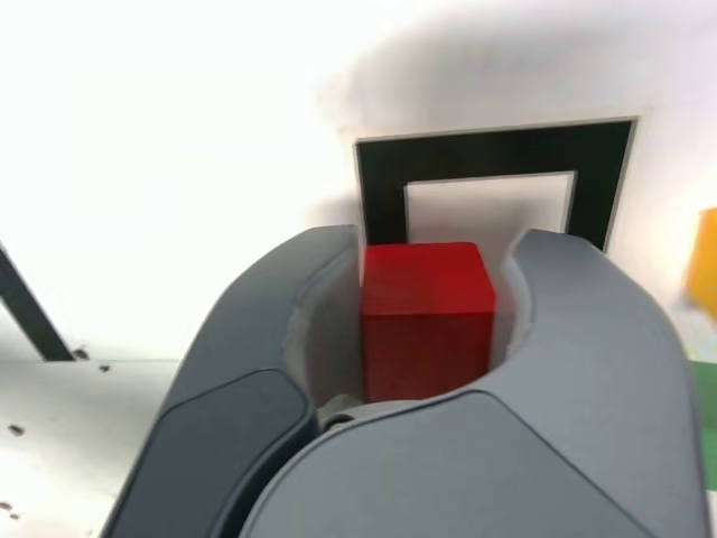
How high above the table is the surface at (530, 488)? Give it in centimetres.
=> ~12.9 centimeters
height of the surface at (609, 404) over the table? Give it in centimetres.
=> ~11.6 centimeters
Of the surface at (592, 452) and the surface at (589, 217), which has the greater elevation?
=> The surface at (592, 452)
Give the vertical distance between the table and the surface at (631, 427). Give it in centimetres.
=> ~12.0 centimeters
